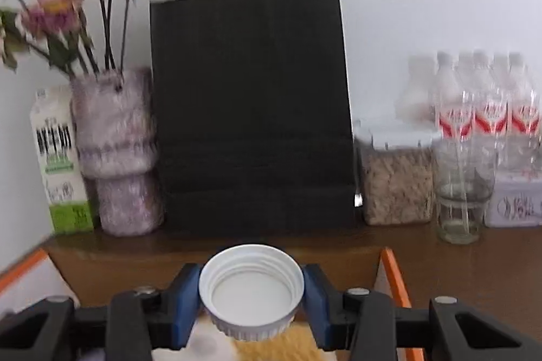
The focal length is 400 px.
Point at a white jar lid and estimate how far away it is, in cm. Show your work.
Location: (251, 287)
Opposite edges: (205, 307), (303, 274)
Size in the image = √((303 − 205)² + (307 − 274)²) = 103 px
Real size ≈ 3.4 cm
Depth = focal length × real size ÷ size in the image = 400 × 3.4 ÷ 103 = 13.2 cm
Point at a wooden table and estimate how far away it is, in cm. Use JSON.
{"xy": [522, 301], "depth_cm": 30.8}
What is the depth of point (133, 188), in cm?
57.0
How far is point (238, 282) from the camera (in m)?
0.14
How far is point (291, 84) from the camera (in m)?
0.48
